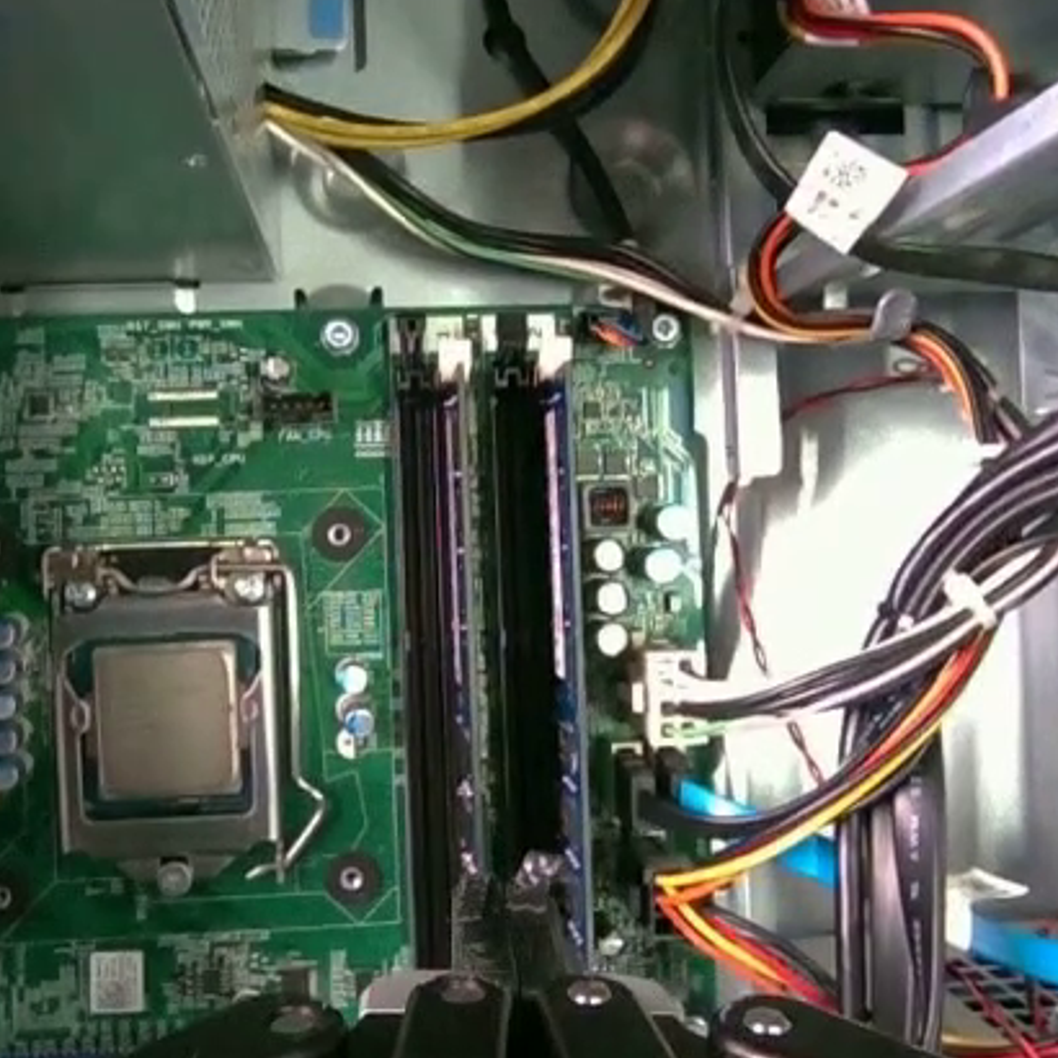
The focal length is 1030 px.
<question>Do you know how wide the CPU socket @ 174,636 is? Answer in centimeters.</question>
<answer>4.9</answer>
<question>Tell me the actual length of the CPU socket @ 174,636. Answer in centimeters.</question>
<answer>7.1</answer>
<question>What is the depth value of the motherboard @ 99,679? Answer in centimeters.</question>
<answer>21.5</answer>
